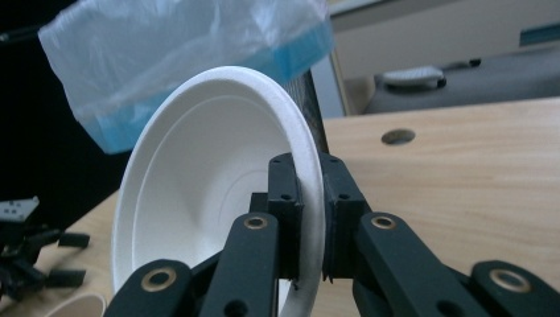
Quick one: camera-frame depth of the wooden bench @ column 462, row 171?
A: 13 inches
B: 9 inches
A: 13 inches
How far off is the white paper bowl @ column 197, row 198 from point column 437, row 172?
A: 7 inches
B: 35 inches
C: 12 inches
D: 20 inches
C: 12 inches
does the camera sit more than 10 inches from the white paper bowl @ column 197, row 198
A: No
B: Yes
A: No
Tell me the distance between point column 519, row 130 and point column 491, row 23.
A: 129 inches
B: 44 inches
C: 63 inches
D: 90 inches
B: 44 inches
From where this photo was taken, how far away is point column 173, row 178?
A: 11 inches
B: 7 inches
B: 7 inches
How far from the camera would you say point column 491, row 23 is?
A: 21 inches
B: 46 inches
B: 46 inches
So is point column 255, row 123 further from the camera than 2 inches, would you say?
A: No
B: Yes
B: Yes
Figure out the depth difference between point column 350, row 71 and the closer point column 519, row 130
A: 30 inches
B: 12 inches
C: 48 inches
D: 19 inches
C: 48 inches
